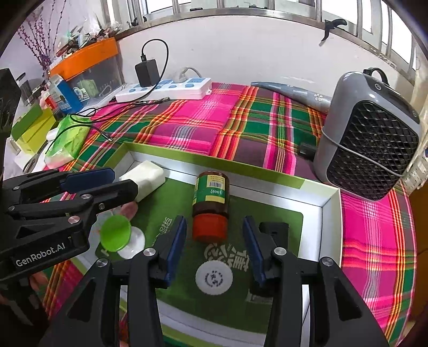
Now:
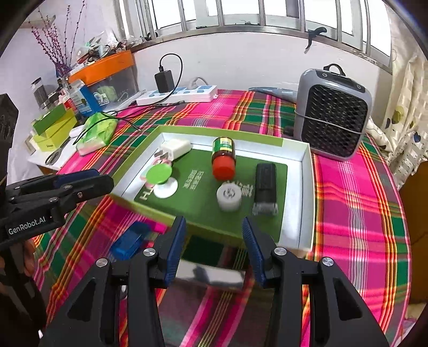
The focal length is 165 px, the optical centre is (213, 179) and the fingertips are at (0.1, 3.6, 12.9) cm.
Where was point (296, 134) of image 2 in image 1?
[320, 166]
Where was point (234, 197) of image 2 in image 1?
[221, 286]
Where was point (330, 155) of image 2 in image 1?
[358, 197]
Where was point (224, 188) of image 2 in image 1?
[208, 268]
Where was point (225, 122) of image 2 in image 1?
[218, 133]
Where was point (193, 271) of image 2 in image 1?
out of view
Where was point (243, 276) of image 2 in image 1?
out of view
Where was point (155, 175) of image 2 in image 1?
[110, 234]
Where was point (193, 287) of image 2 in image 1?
out of view
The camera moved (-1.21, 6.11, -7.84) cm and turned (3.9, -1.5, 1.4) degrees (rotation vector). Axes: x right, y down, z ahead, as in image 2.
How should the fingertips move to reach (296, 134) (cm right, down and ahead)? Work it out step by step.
Same point in image 1: (320, 166)
Lens distortion: too large to triangulate
Depth by eye ≈ 22.4 cm
Right of the camera ≈ 12.9 cm
Down from the camera ≈ -6.8 cm
From the fingertips = (right, down, depth) - fingertips = (12.9, -6.8, 22.4) - (0.1, 3.6, 12.9) = (12.8, -10.4, 9.5) cm
Between the fingers? no
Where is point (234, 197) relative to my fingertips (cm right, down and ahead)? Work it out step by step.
Same point in image 1: (221, 286)
Lens distortion: too large to triangulate
Depth by eye ≈ 16.9 cm
Right of the camera = (x - centre x) * depth / focal length = (234 - 213) * 16.9 / 165 = 2.2 cm
Down from the camera = (y - centre y) * depth / focal length = (197 - 179) * 16.9 / 165 = 1.8 cm
From the fingertips = (right, down, depth) - fingertips = (2.2, 1.8, 16.9) - (0.1, 3.6, 12.9) = (2.1, -1.8, 4.0) cm
Between the fingers? no
